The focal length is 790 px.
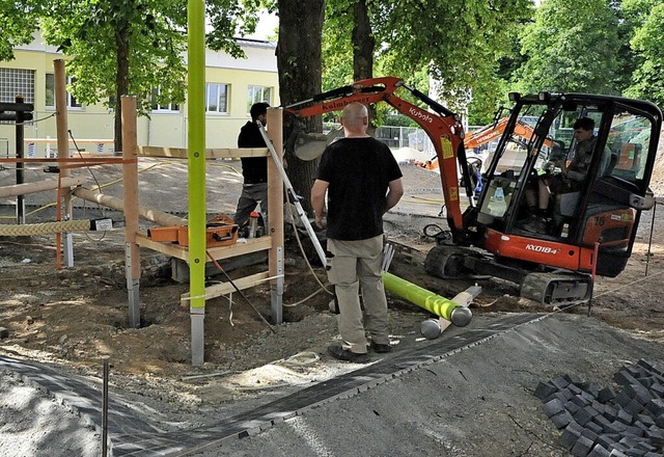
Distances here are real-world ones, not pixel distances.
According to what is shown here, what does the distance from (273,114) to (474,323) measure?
2.62 metres

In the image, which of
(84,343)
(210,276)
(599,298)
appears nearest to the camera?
(84,343)

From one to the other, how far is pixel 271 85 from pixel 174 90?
16010 millimetres

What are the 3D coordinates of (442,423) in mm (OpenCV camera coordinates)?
(671, 1181, 4820)

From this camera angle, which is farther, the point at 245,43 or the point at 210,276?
the point at 245,43

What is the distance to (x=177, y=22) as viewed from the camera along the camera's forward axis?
18.4 meters

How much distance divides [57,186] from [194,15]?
4401 mm

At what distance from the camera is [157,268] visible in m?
9.11

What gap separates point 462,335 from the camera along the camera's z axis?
654 cm

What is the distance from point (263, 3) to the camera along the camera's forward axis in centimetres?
1819

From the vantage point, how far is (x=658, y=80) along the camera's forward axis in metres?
42.7

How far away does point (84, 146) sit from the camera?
93.9 ft

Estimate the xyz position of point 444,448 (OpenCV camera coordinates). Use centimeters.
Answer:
(64, 126, 454)

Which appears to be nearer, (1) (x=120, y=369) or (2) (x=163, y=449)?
(2) (x=163, y=449)

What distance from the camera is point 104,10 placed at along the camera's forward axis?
32.6ft

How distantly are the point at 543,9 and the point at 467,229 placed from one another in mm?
35849

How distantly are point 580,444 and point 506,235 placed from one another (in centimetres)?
516

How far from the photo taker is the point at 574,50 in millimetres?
45094

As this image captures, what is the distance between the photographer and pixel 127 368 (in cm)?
607

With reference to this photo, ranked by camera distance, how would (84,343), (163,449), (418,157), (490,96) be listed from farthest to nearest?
(418,157)
(490,96)
(84,343)
(163,449)

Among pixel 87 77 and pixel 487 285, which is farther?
pixel 87 77

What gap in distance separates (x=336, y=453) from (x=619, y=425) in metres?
2.11

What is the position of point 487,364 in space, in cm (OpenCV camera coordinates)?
(113, 99, 580)
